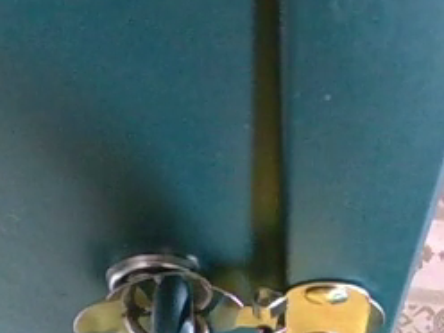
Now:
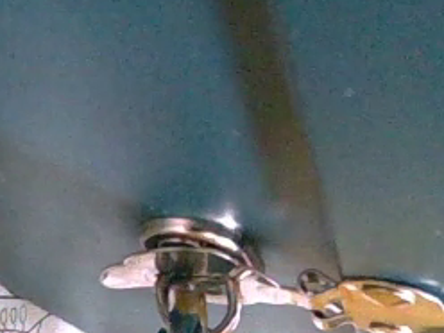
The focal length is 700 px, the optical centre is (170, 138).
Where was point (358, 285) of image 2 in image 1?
moved
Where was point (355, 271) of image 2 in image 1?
moved
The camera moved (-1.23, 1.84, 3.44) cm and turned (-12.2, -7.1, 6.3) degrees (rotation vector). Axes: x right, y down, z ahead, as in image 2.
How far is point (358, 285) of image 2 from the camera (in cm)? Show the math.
Match in image 1: it moved, so can't triangulate
Estimated depth ≈ 8.4 cm
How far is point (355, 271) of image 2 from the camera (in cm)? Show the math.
Match in image 1: it moved, so can't triangulate
Estimated depth ≈ 8.4 cm
